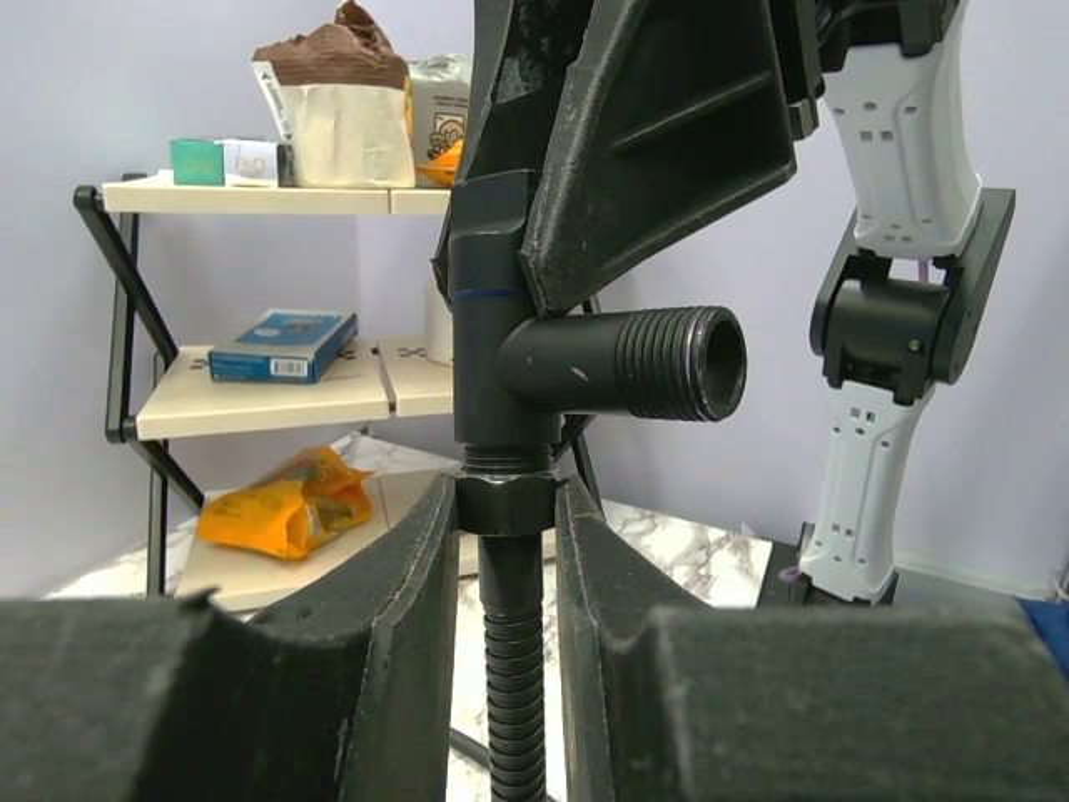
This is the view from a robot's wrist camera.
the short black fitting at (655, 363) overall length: 2 inches
